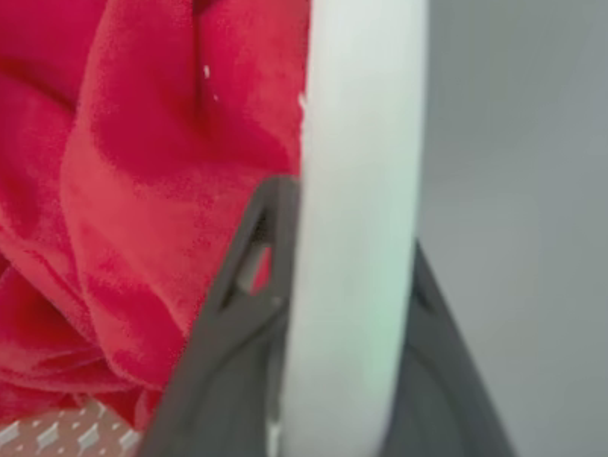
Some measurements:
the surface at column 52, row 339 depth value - 169 mm
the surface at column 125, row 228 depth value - 135 mm
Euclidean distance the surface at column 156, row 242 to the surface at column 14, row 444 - 114 mm
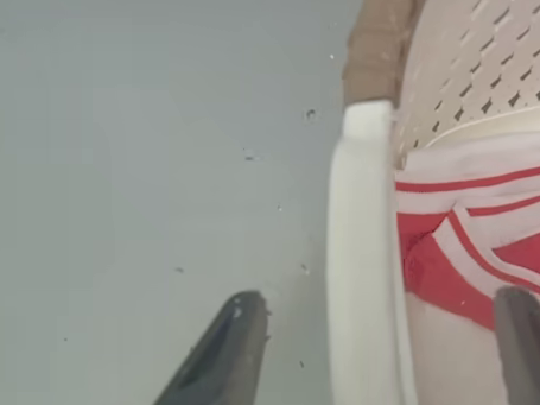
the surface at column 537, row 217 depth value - 231 mm
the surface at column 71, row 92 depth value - 294 mm
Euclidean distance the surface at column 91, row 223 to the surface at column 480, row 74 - 181 mm
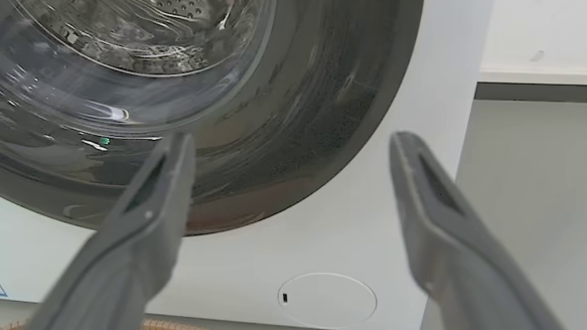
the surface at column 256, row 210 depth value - 460 mm
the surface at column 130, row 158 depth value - 460 mm
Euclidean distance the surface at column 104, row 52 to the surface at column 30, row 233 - 263 mm
